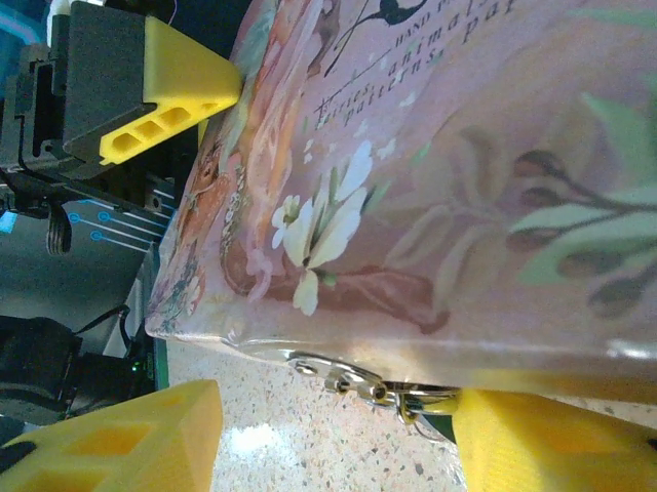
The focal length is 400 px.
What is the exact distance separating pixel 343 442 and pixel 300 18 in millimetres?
166

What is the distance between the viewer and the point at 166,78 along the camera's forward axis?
0.477 feet

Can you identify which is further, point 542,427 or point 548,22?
point 542,427

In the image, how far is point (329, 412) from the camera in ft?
0.611

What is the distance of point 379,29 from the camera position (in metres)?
0.084

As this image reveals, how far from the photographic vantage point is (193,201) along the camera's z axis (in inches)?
6.47

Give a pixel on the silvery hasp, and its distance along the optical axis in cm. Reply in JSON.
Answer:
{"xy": [339, 374], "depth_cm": 7.0}

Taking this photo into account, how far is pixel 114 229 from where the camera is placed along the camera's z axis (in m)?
0.671

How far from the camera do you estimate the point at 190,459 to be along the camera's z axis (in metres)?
0.077

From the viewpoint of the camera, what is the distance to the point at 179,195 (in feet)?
0.795

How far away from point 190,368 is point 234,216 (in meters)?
0.276

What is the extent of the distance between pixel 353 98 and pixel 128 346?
50.9 centimetres

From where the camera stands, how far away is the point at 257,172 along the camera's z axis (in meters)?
0.116

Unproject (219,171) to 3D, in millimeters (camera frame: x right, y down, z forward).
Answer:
(-41, -29, 150)

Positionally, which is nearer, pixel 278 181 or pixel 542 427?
pixel 542 427

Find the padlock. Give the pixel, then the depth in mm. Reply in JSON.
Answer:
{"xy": [408, 406], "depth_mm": 76}

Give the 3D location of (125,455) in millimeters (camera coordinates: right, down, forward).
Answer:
(-32, 32, 63)

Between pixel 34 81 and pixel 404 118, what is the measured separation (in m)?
0.171
